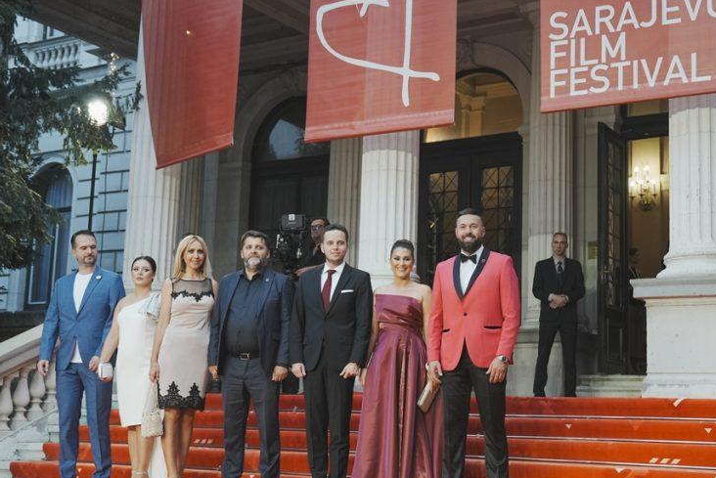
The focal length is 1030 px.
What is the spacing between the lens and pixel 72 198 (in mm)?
21005

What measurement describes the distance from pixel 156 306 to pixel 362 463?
2.11 m

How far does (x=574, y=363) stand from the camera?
11.1 metres

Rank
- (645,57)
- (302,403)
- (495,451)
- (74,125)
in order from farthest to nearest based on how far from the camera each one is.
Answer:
(74,125) > (302,403) > (645,57) > (495,451)

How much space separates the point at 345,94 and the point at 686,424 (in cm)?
436

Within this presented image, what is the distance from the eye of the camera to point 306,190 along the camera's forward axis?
1794 centimetres

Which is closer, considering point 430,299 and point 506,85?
point 430,299

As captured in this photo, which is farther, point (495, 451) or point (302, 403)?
point (302, 403)

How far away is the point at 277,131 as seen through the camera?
18592 mm

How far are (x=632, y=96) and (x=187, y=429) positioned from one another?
439 cm

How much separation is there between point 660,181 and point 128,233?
10.3 metres

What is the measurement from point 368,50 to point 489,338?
3.89m

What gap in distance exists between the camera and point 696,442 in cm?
759

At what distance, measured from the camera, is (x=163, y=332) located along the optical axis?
773cm

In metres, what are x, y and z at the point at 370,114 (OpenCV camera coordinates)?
(0.11, -1.15, 9.55)

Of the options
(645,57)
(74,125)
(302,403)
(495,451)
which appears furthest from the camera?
(74,125)

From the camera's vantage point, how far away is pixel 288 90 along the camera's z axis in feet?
59.8

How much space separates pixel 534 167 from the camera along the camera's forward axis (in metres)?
14.5

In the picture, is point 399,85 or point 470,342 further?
point 399,85

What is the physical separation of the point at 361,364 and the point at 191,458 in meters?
2.57

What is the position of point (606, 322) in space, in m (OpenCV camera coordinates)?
(3.10, 1.04, 12.72)

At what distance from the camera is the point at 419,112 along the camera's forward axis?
926 centimetres

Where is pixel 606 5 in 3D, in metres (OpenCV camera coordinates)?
(2.11, -1.98, 8.64)
